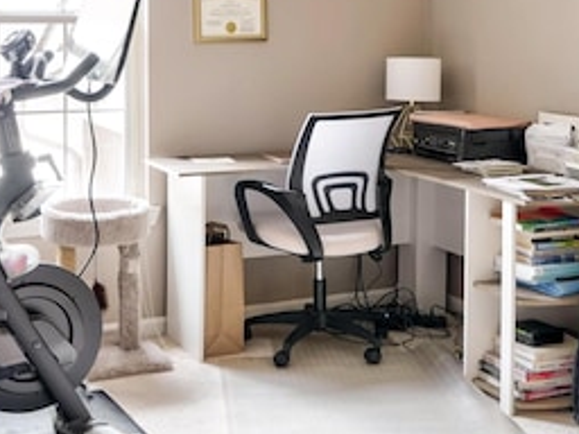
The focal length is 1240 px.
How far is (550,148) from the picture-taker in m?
4.73

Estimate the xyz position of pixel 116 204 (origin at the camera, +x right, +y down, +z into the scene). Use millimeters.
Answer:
(-658, -47, 4762)

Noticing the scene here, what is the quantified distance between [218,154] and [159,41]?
0.54 metres

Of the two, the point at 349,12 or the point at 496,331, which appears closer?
the point at 496,331

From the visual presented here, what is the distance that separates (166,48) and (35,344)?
1.75 m

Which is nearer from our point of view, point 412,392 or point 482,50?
point 412,392

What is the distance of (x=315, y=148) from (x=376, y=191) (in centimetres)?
37

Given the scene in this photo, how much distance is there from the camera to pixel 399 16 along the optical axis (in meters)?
5.70

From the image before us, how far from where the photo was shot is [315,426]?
4195mm

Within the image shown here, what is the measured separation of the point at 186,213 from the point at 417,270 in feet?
3.87

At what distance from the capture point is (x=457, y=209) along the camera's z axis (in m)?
5.42

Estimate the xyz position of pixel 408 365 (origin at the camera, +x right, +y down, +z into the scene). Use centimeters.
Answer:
(47, 58, 489)

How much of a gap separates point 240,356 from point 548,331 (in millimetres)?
1309

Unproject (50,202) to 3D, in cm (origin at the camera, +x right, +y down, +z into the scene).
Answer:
(-91, -6, 480)

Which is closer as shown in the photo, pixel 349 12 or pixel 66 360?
pixel 66 360

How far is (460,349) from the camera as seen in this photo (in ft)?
16.5

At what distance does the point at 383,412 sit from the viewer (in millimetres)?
4325

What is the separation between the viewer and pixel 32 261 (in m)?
4.31

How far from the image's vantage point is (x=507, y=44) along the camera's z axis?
5.18 meters

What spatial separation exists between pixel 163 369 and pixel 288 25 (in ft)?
5.37

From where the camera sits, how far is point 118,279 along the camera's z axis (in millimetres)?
5076
